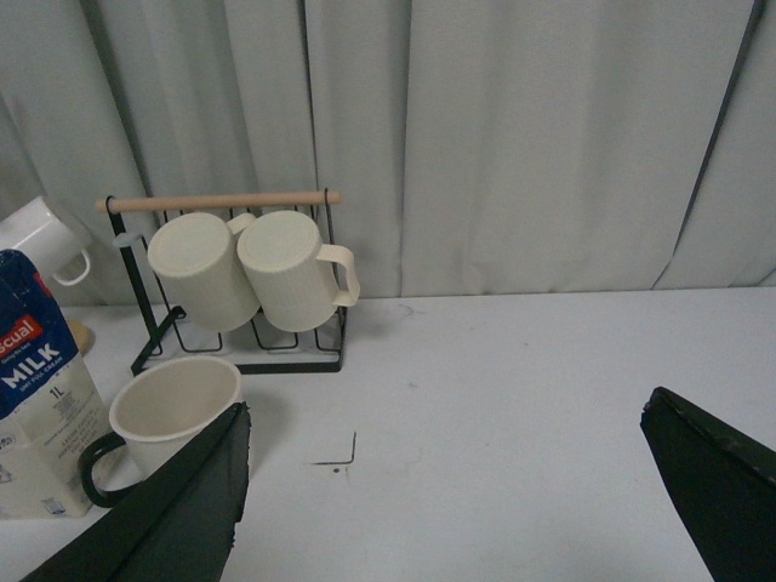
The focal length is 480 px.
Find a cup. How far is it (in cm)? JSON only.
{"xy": [284, 255], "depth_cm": 42.6}
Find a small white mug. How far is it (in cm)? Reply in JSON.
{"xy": [192, 257], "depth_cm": 42.7}
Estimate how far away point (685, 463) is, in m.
0.087
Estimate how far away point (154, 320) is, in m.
0.555
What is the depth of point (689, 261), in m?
0.616
